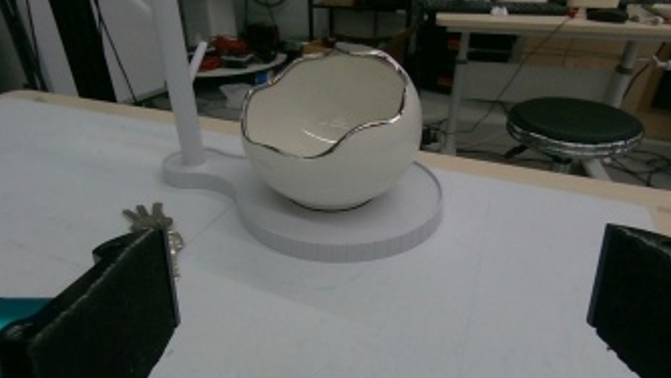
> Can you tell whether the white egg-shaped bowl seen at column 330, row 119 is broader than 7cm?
yep
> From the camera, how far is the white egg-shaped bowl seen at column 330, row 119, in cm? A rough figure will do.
38cm
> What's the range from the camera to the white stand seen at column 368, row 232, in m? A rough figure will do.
0.31m
